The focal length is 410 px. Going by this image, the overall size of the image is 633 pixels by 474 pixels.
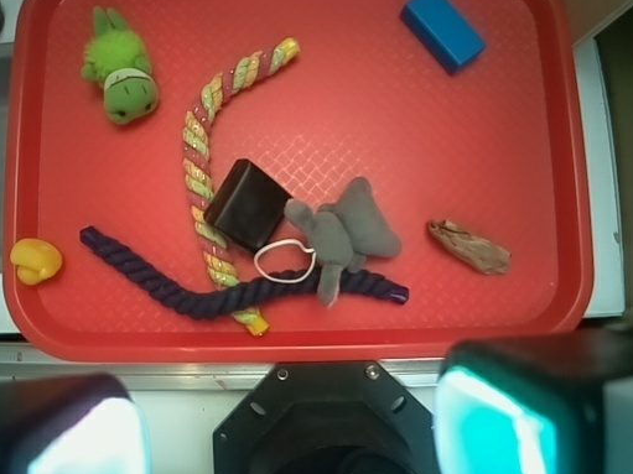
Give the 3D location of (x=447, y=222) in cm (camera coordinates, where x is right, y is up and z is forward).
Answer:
(9.1, 1.0, 28.8)

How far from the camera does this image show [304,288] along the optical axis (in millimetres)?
279

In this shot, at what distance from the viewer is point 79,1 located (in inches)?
11.67

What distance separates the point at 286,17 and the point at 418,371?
278mm

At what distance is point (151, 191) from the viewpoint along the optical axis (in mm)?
287

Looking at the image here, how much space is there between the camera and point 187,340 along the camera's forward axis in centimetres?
27.2

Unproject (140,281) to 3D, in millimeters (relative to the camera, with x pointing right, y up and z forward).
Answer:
(-121, -30, 273)

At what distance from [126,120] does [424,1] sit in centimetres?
23.4

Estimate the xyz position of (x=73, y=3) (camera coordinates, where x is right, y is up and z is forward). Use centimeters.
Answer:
(-18.6, 18.2, 29.6)

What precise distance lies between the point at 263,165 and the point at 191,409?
18.1 centimetres

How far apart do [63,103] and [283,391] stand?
262mm

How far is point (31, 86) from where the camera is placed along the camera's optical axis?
0.917 feet

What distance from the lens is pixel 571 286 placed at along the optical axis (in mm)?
294

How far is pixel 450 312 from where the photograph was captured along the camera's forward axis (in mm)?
296

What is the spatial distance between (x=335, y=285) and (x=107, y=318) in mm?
163

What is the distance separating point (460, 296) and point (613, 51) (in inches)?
9.16

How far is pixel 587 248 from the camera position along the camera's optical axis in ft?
0.962

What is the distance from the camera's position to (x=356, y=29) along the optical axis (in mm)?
312
